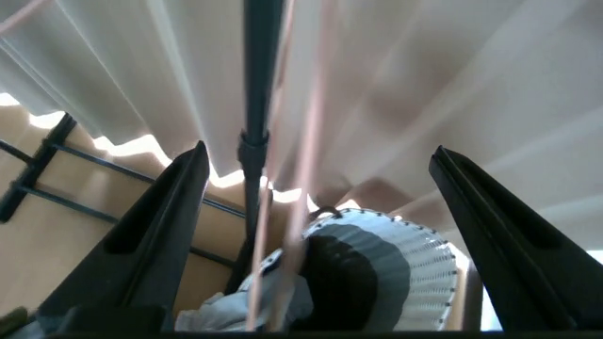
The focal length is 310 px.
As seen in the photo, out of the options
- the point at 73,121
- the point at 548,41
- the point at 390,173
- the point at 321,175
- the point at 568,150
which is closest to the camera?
the point at 548,41

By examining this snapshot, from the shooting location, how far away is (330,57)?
1.288ft

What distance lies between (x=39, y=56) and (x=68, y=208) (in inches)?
20.53

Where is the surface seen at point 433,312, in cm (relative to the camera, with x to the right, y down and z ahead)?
(27.4, 29.6, 64.0)

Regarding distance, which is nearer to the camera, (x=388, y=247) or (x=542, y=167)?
(x=542, y=167)

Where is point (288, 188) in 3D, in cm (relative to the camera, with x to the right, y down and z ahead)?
(-4.3, 5.9, 99.1)

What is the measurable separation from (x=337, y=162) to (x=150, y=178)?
67.6 cm

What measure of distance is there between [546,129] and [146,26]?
603 mm

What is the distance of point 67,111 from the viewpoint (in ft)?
2.790

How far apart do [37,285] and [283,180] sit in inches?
30.73

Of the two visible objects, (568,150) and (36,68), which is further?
(36,68)

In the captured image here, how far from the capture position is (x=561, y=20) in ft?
0.869

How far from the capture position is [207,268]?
3.164ft

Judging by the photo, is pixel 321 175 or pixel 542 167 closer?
pixel 542 167

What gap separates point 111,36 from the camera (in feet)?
1.646

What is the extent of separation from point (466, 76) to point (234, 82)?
35.1 centimetres

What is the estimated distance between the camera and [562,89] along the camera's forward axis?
32.9cm

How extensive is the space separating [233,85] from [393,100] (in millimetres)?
271

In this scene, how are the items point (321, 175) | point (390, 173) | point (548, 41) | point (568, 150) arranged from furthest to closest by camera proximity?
point (321, 175)
point (390, 173)
point (568, 150)
point (548, 41)

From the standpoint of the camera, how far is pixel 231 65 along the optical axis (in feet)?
1.566

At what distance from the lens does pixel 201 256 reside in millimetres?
974

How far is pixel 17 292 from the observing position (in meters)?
0.872

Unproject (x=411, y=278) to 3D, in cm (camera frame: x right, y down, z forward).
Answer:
(27.1, 26.8, 76.4)
